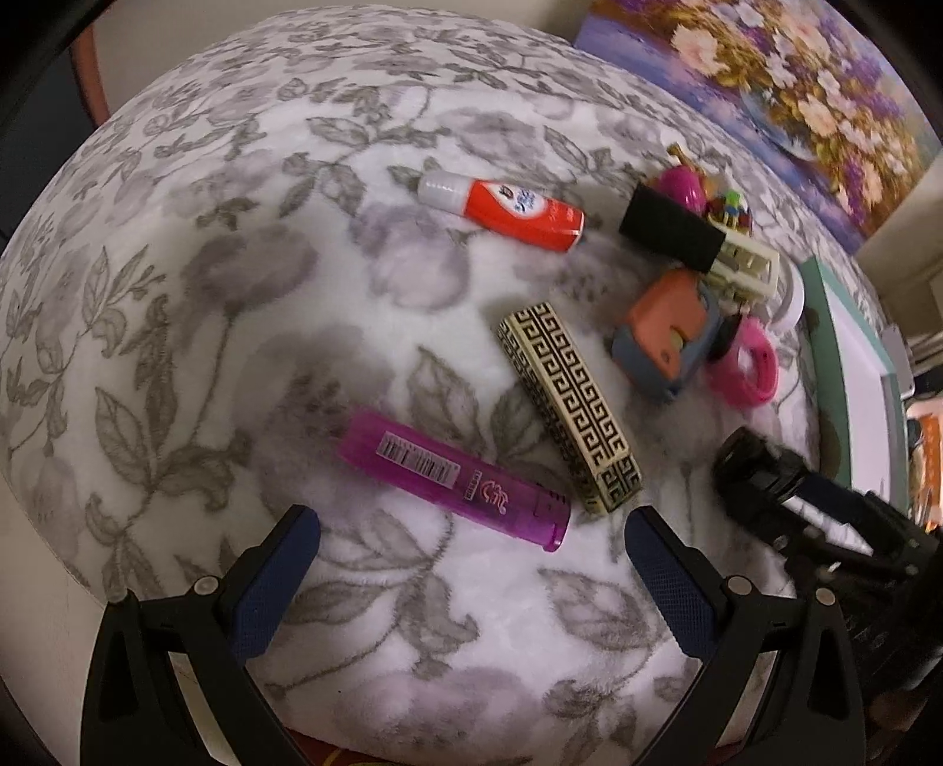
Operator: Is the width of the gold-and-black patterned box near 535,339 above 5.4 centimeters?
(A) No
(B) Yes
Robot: A
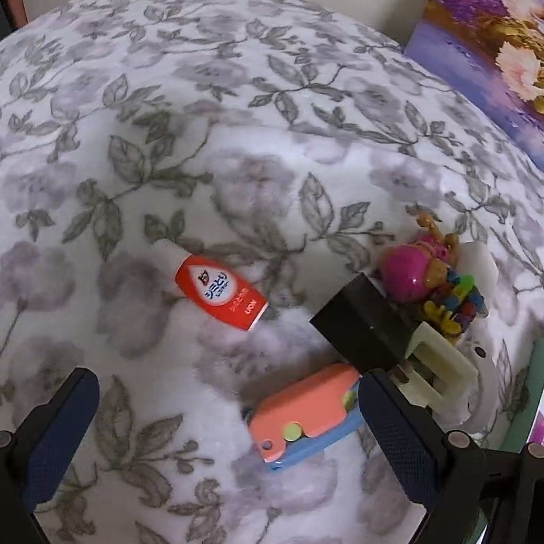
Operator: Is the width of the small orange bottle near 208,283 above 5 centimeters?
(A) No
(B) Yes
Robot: A
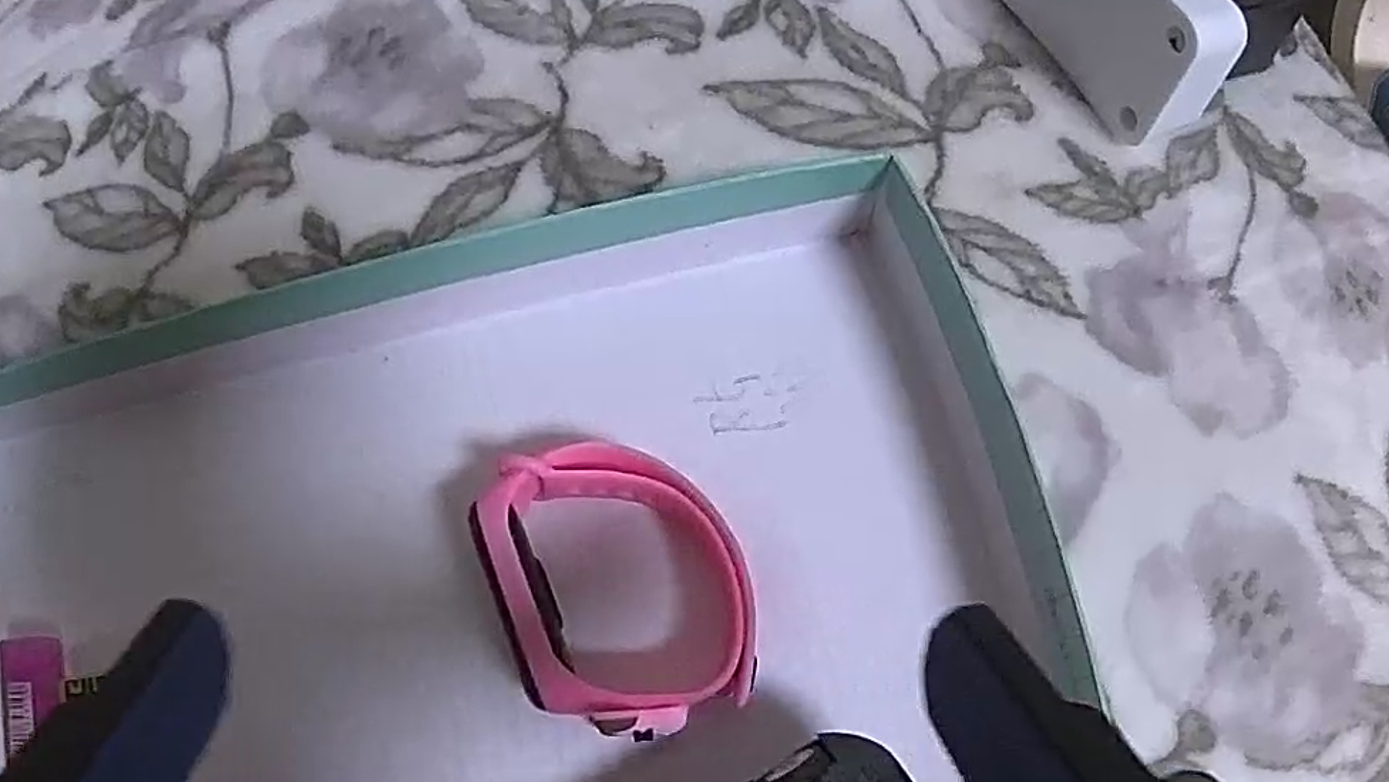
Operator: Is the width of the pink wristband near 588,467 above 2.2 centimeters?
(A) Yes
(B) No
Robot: A
